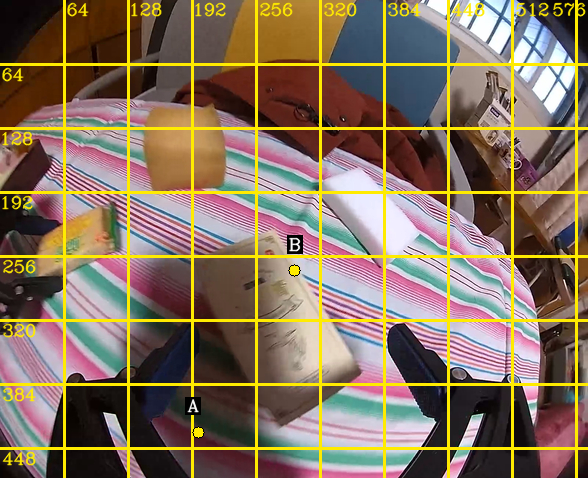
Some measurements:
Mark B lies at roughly 121 millimeters from the camera.
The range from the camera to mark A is 104 millimeters.
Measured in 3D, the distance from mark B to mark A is 125 millimeters.
